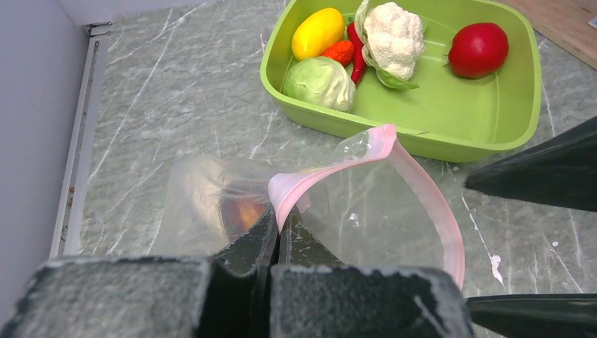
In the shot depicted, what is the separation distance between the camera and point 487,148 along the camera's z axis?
342 mm

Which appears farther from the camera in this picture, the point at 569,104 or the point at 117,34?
the point at 117,34

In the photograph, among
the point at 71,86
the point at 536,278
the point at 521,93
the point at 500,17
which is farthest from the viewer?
the point at 71,86

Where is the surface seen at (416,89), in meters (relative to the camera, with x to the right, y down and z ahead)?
(0.189, -0.130, 0.481)

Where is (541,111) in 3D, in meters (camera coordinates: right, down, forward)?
(0.373, -0.091, 0.459)

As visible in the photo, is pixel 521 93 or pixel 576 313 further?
pixel 521 93

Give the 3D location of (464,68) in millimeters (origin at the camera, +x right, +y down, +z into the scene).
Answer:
(254, -156, 460)

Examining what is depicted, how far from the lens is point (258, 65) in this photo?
0.52 metres

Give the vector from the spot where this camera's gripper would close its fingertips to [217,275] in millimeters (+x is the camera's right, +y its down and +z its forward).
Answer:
(-4, -4, -112)

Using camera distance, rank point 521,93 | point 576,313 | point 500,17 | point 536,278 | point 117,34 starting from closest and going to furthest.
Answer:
point 576,313
point 536,278
point 521,93
point 500,17
point 117,34

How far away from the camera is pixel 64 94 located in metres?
0.51

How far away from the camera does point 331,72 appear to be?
38.0 centimetres

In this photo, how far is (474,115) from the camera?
45.4 centimetres

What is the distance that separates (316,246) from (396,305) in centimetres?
5.8

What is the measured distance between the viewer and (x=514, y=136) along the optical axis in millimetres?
368

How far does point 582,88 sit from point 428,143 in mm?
327

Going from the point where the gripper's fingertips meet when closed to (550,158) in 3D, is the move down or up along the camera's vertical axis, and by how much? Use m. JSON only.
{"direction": "up", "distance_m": 0.024}

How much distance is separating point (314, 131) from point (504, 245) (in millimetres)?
287

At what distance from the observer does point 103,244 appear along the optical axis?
386mm

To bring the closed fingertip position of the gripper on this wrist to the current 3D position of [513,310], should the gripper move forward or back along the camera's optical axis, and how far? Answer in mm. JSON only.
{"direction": "back", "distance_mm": 38}

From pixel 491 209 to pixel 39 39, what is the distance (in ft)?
2.36

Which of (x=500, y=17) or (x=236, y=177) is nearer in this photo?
(x=236, y=177)

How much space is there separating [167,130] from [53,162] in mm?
178

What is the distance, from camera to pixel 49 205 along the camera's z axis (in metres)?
0.43

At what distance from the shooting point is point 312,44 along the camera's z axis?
472 millimetres

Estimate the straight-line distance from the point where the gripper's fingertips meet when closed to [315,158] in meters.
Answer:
0.29

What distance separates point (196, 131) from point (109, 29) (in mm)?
340
